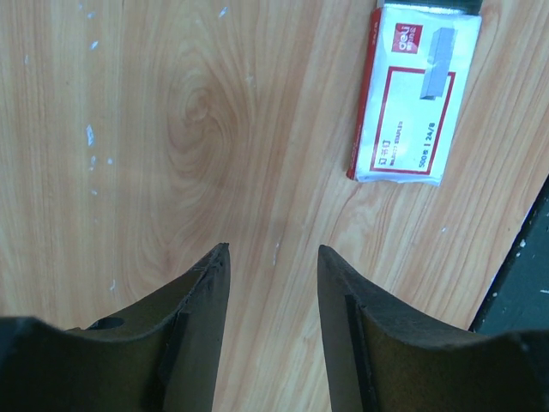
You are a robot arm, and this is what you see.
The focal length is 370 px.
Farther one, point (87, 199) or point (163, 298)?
point (87, 199)
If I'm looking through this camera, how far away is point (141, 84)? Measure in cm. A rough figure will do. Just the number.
16
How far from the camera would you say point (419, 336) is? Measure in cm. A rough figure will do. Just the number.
7
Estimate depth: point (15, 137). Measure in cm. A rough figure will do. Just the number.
16
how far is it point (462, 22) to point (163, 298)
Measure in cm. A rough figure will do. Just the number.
14
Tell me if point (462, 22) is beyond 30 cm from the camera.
No
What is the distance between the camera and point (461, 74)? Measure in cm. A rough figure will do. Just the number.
14
